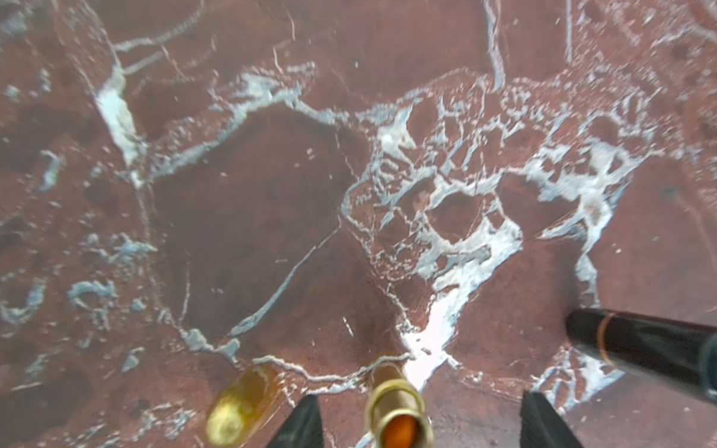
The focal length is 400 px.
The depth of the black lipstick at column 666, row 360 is 111 millimetres.
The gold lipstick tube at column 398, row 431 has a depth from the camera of 122 millimetres.
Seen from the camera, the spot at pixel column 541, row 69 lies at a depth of 186 millimetres.
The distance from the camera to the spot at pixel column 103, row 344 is 182 millimetres.
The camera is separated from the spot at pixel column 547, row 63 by 186 millimetres.
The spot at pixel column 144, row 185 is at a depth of 188 millimetres.
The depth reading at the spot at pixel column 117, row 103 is 192 millimetres.
